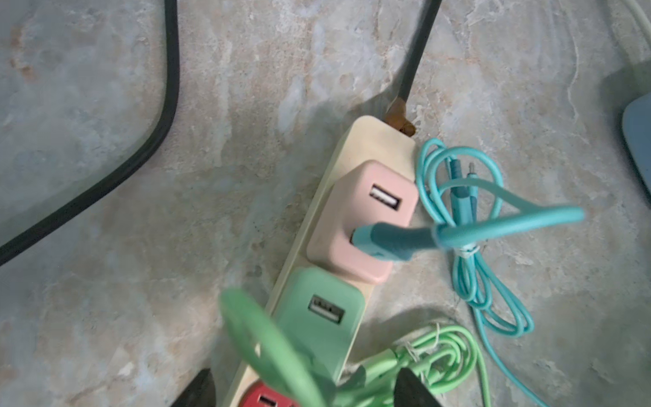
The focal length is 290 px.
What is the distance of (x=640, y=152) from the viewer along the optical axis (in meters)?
0.24

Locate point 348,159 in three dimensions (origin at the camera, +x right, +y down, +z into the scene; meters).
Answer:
(0.012, -0.023, 0.166)

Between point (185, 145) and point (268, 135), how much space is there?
0.168ft

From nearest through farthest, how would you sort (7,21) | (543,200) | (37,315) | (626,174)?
(37,315), (7,21), (543,200), (626,174)

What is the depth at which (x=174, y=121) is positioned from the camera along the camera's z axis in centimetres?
17.1

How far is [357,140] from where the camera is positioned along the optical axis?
169mm

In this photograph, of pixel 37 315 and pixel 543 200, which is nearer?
pixel 37 315

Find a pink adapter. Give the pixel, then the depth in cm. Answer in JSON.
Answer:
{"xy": [361, 220], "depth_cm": 12.4}

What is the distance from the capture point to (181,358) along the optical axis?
0.15 meters

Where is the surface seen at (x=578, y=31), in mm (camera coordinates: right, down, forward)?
(207, -132, 258)

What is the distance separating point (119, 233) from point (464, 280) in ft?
0.69

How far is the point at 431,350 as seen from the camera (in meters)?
0.18

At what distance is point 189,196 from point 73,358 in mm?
100

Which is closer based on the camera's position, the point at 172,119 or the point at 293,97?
the point at 172,119

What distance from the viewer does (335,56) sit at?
20.3cm

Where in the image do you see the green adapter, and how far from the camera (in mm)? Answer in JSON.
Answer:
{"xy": [322, 317], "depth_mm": 122}

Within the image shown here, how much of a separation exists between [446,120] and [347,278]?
0.14m

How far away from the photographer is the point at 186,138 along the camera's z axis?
17.1cm

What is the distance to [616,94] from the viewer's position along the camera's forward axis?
257 mm

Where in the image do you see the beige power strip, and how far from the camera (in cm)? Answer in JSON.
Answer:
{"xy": [370, 140], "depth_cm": 17.1}
